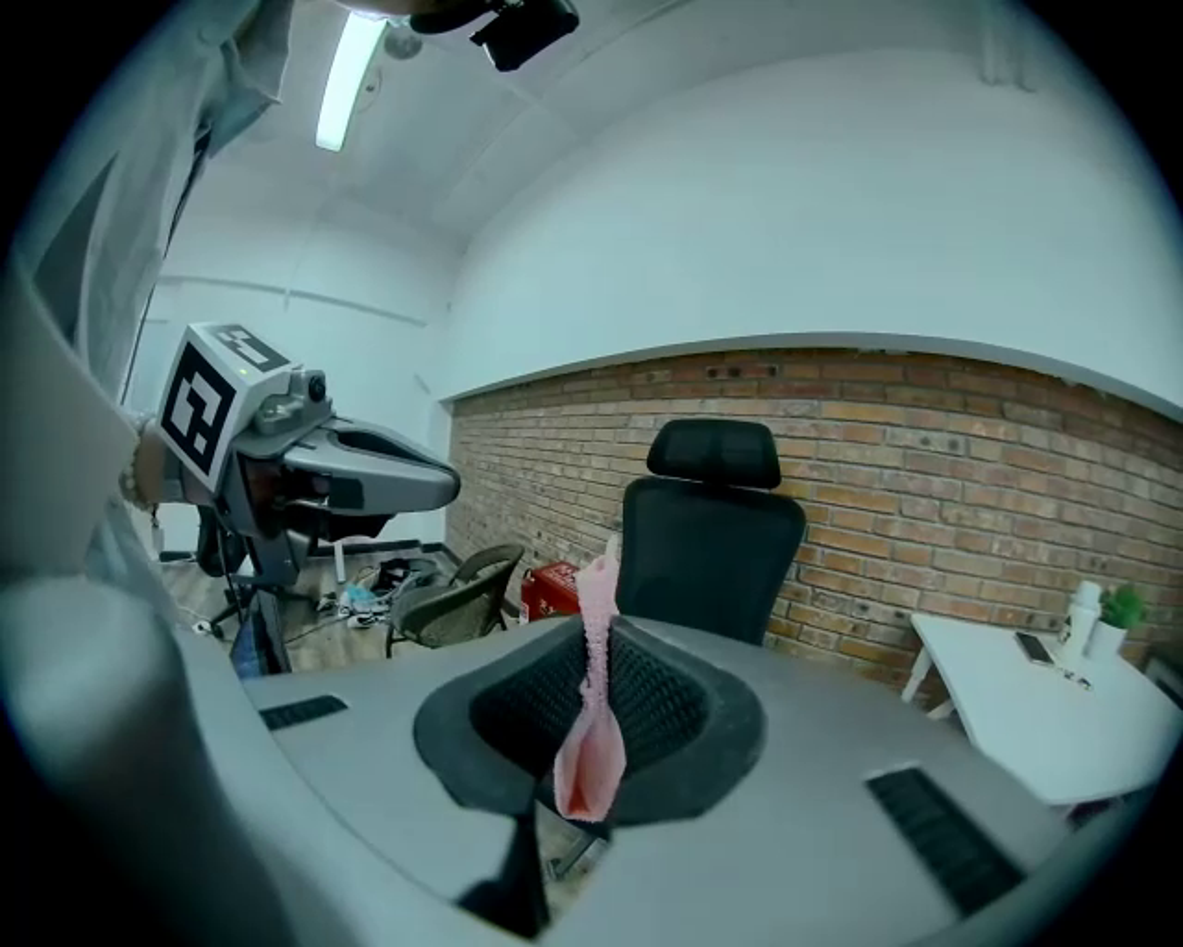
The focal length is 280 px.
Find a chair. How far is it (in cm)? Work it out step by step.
Position in the image: (707, 526)
Edge pixels: (623, 502), (800, 544)
Size in the image = sqrt((800 - 623)**2 + (544 - 502)**2) = 182 px
True size ~ 60.4 cm
Depth = focal length * true size / size in the image = 280 * 60.4 / 182 = 92.9 cm
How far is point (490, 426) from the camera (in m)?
2.24
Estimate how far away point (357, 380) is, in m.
2.21
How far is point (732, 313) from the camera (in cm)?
81.8
